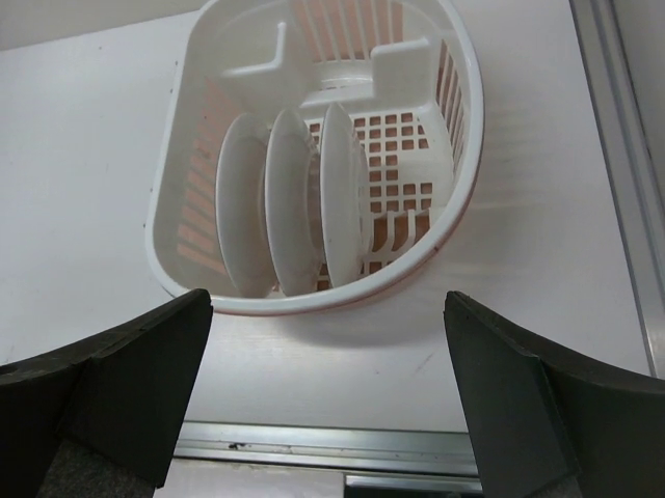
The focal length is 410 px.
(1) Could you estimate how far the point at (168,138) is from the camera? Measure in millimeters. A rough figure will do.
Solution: Its depth is about 434 mm.
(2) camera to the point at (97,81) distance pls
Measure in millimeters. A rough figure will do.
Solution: That's 739 mm.
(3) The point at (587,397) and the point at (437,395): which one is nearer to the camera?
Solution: The point at (587,397), by the look of it.
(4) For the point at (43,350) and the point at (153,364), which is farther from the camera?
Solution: It's the point at (43,350).
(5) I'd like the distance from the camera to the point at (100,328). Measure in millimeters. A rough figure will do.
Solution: The camera is 573 mm from the point at (100,328).
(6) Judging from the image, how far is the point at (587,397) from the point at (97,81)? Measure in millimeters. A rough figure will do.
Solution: Approximately 894 mm.
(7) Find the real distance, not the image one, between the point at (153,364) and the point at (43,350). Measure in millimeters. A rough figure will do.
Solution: It comes to 626 mm.
